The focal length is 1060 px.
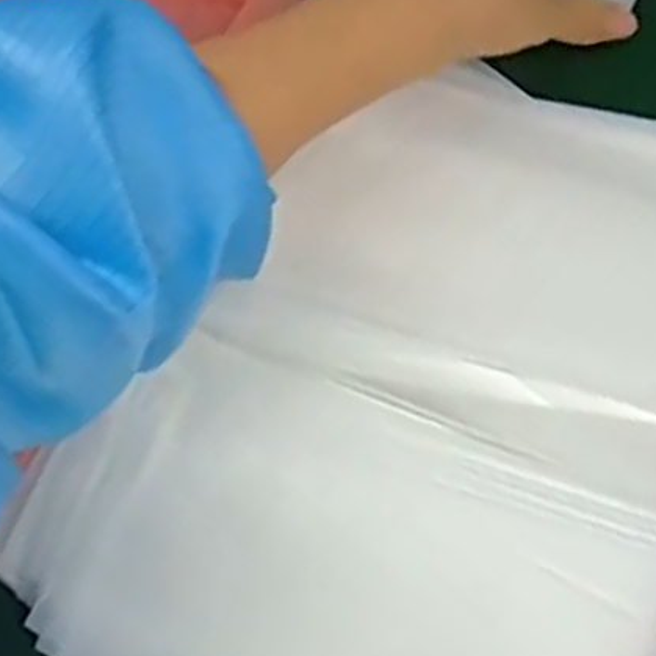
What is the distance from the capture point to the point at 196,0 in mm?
497

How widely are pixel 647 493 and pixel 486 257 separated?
0.111 metres

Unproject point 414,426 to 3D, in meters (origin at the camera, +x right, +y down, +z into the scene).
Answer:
(0.034, 0.039, 0.436)

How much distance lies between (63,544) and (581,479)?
0.205 meters

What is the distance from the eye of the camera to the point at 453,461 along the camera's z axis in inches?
17.04

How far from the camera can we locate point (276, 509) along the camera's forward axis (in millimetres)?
433

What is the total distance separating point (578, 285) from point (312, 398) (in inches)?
4.72

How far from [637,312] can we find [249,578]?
0.191 metres

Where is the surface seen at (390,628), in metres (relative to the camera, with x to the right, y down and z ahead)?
(0.023, 0.114, 0.422)

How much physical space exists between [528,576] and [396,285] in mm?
124

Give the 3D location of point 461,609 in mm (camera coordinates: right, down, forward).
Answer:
(50, 106, 421)

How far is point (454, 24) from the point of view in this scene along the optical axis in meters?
0.399

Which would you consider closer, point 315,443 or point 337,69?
point 337,69

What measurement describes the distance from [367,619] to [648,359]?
0.153 metres

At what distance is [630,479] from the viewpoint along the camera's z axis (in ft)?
1.398

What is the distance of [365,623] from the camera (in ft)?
1.386

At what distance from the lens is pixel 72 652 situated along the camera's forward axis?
16.32 inches

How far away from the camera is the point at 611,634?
0.417 meters

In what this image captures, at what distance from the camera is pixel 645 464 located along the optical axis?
428 millimetres

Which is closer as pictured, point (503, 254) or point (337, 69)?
point (337, 69)

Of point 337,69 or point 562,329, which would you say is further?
point 562,329
